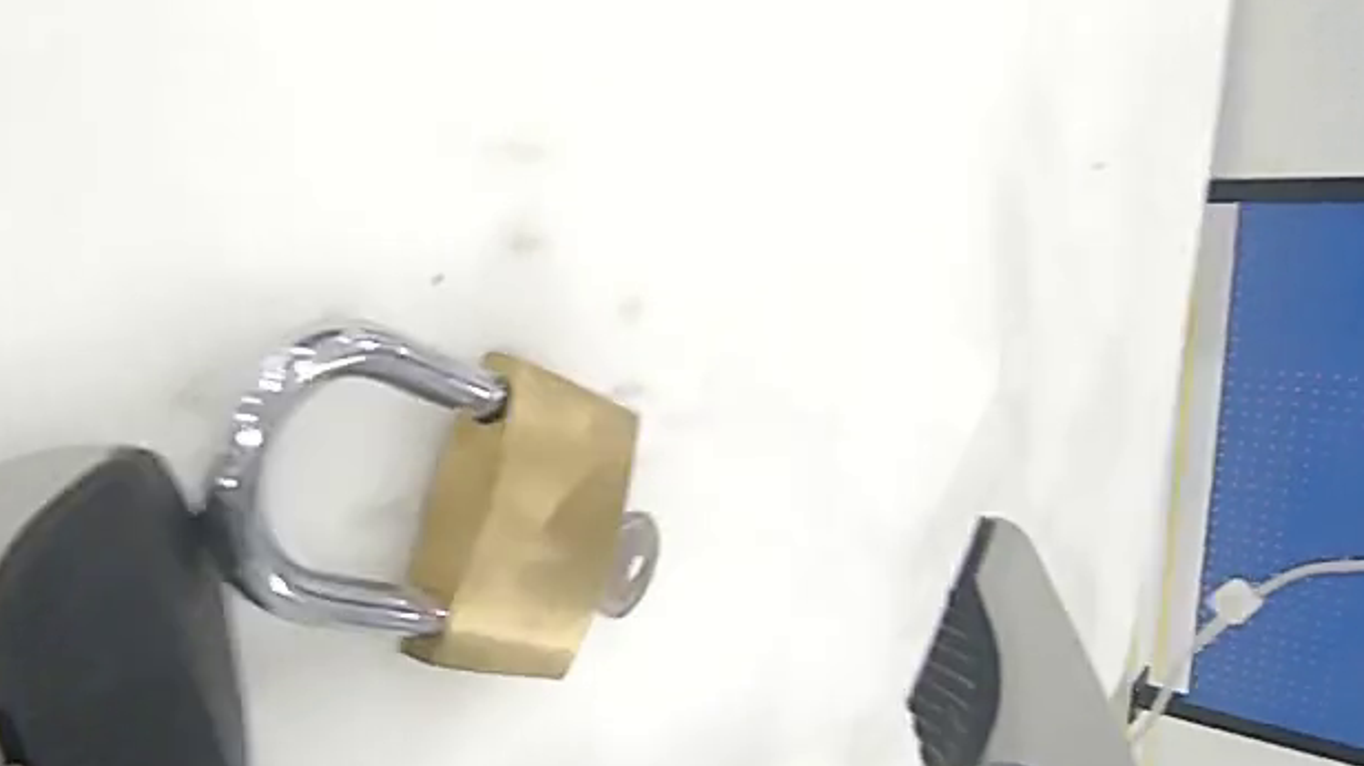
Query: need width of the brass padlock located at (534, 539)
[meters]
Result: 0.041 meters
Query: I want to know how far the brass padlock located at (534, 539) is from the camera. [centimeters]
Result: 16.1 centimeters
